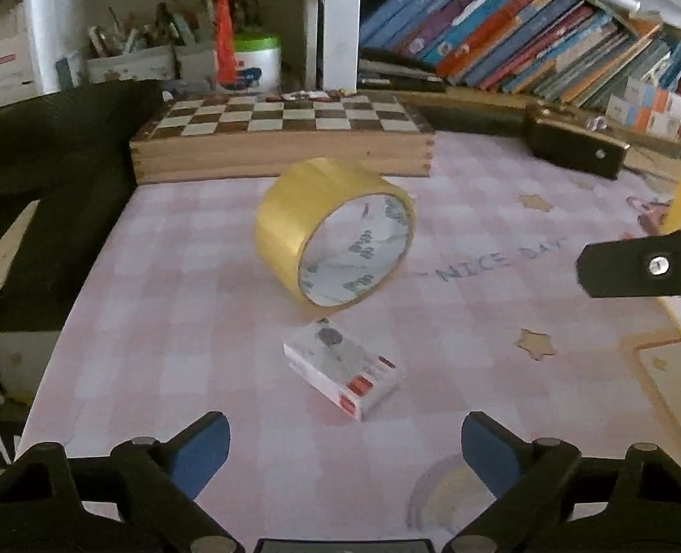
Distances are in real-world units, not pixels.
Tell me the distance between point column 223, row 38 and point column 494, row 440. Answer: About 20.3in
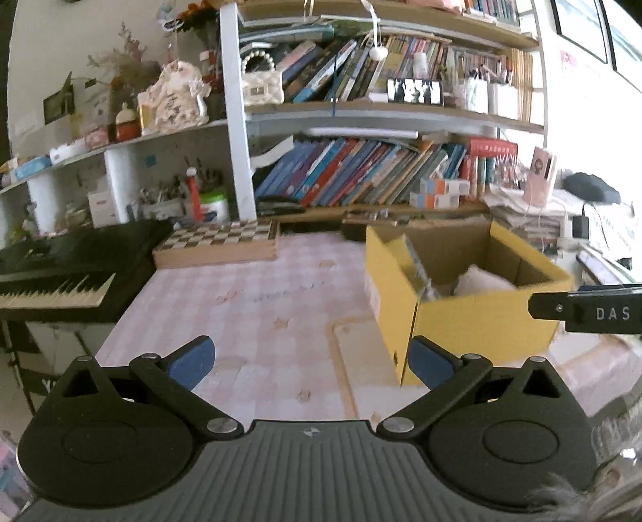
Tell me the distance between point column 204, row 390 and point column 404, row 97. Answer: About 30.8in
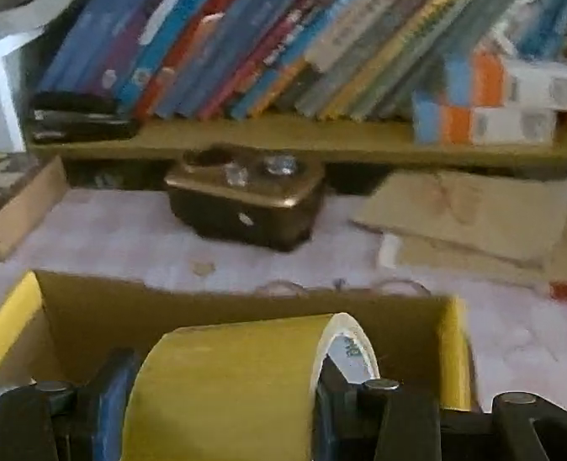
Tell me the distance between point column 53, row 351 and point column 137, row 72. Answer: About 16.3in
